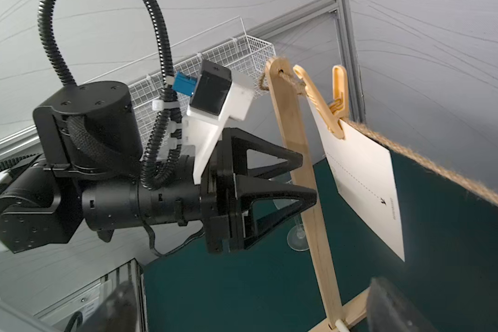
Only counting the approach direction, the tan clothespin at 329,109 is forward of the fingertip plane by 19 cm.
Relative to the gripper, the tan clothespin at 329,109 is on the right.
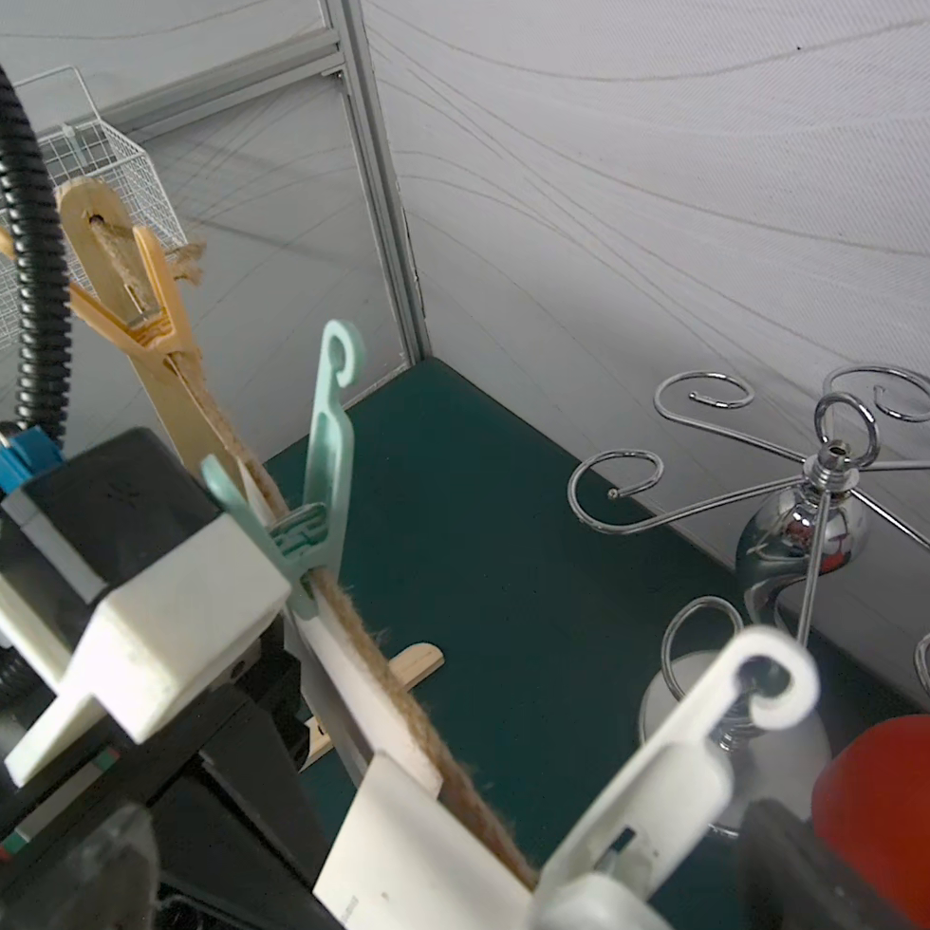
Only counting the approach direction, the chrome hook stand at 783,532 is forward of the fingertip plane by 23 cm.
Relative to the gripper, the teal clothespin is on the left.
